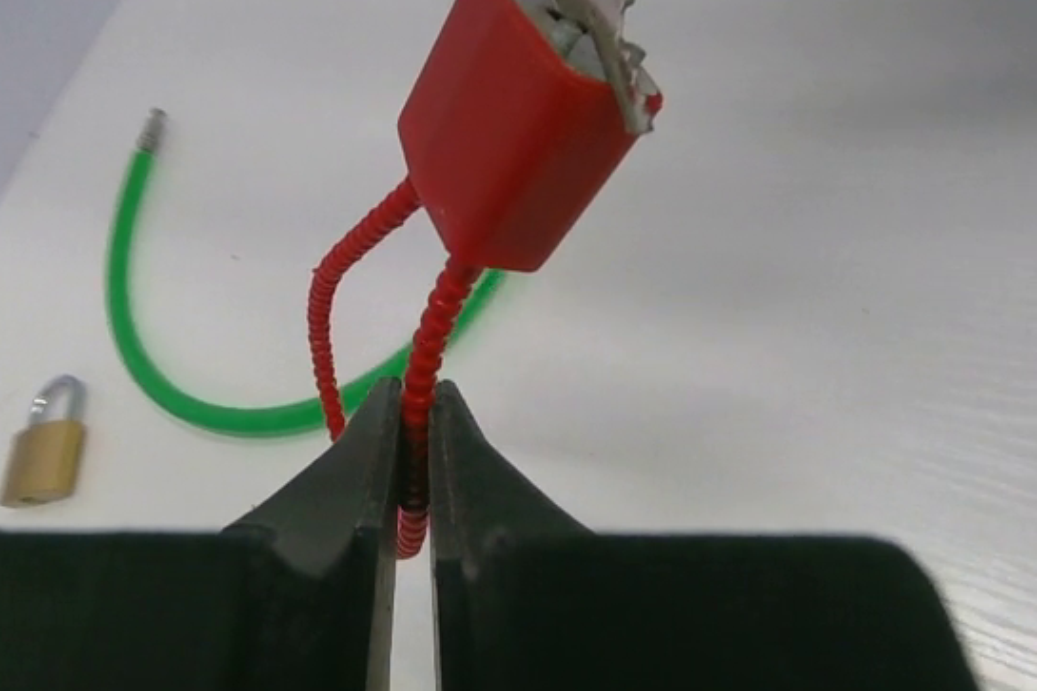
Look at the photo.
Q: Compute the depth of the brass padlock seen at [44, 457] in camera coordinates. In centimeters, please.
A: Roughly 38.7cm from the viewpoint.
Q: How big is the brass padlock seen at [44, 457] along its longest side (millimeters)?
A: close to 74mm
